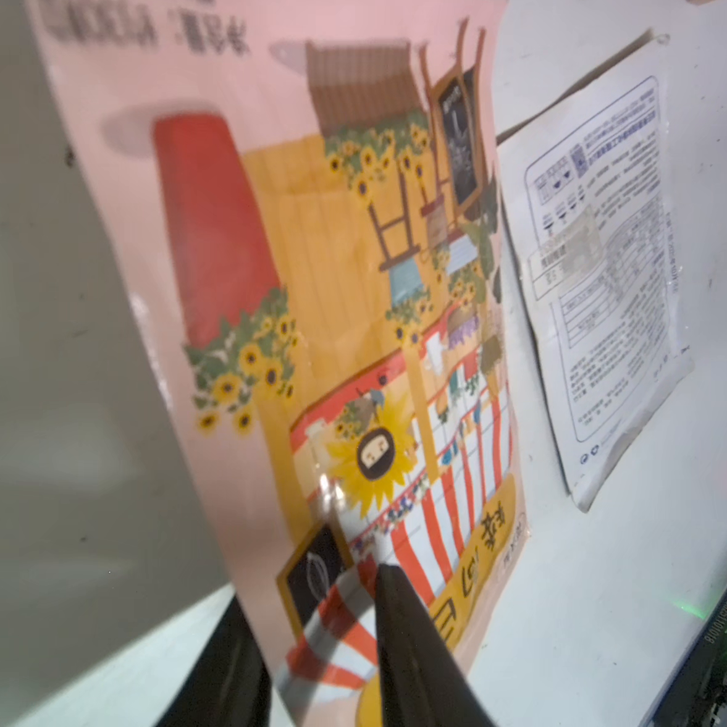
(1) In the wrist camera image, does the gripper need to move up or down to point straight at the tabletop seed bag seen at 280,120?
A) down
B) up
Solution: B
(2) How far forward is the tabletop seed bag seen at 280,120, measured from the fingertips along where the gripper points?
Solution: 1.2 centimeters
(3) Work out how far left or right the tabletop seed bag seen at 280,120 is from the claw.
Solution: 0.8 centimeters to the left
